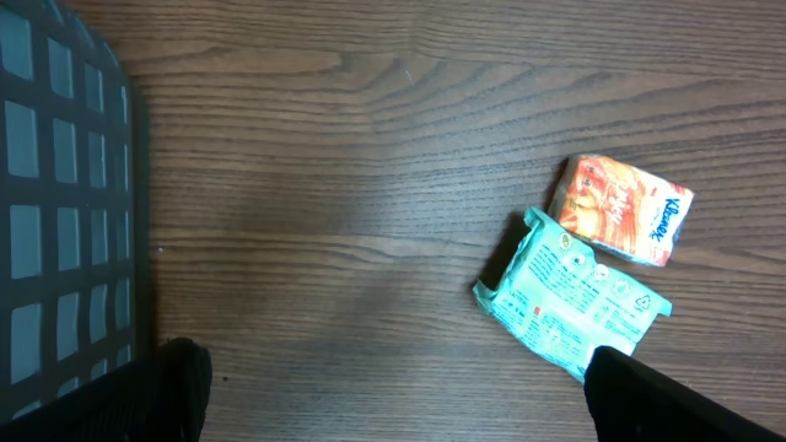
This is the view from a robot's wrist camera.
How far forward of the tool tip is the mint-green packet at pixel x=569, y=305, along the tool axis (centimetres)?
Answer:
13.2 centimetres
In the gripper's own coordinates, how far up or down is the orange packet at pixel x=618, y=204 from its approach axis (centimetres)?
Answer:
2.7 centimetres down
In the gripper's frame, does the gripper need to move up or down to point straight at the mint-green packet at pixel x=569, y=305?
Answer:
Down
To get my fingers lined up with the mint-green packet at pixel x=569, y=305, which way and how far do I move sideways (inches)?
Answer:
4.4 inches right
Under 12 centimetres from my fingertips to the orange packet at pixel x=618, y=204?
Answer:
No
